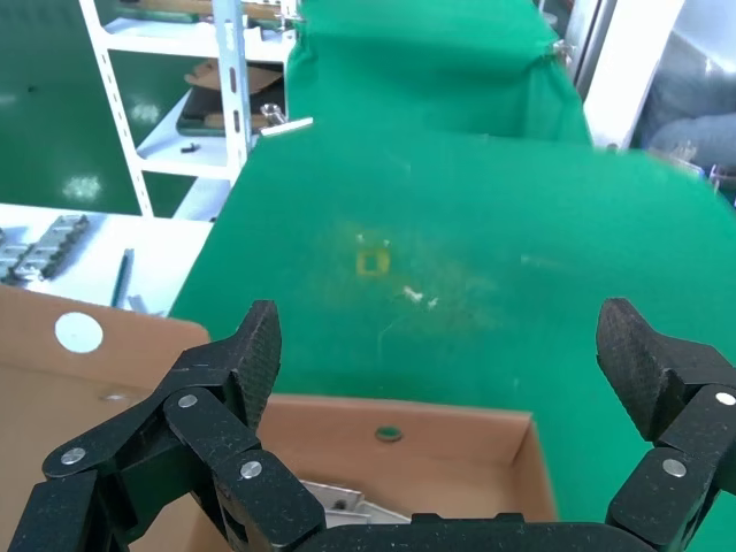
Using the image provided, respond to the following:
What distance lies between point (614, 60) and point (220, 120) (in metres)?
1.230

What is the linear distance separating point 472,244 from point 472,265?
33 mm

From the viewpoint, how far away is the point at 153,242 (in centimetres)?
64.9

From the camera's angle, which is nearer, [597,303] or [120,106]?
[597,303]

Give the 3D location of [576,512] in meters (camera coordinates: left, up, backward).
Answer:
(-0.135, -0.152, -0.310)

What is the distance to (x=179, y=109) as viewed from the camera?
1605mm

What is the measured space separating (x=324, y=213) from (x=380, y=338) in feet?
0.588

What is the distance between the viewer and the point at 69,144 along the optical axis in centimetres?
193.5

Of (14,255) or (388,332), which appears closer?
(388,332)

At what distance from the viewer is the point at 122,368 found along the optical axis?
0.941 ft

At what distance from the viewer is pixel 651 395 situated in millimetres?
117

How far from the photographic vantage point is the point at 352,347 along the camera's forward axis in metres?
0.401

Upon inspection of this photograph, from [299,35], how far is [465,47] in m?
0.348

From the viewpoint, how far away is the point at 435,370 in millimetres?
388

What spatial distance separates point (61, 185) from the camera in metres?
1.786

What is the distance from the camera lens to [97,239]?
0.649 metres

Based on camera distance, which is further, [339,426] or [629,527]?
[339,426]

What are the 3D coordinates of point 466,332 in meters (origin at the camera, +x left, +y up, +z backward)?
(-0.084, -0.048, -0.419)

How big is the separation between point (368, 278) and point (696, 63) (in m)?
3.097

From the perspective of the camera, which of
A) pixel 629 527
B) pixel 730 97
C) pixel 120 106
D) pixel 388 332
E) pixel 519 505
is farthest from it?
pixel 730 97

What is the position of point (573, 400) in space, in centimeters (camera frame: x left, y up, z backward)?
(-15.8, -9.6, -37.2)

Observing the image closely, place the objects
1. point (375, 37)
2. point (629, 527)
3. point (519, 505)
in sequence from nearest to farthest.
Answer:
point (629, 527) → point (519, 505) → point (375, 37)

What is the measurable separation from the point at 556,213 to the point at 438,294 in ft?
0.679
